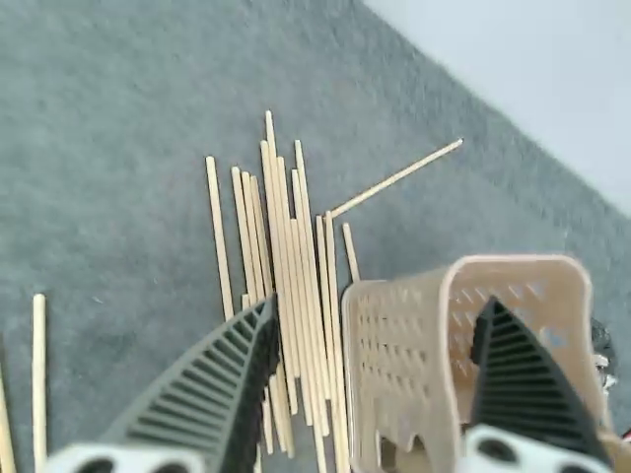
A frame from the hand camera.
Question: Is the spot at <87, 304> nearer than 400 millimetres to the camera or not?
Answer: Yes

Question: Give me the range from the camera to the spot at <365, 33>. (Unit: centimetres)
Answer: It's about 41.0 centimetres away.

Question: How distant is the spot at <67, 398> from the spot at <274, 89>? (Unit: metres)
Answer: I get 0.249 metres.

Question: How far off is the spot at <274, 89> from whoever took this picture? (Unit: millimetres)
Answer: Estimated at 346 millimetres.

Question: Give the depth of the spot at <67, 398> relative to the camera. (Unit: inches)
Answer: It's about 9.4 inches away.

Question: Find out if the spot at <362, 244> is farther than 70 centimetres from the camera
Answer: No

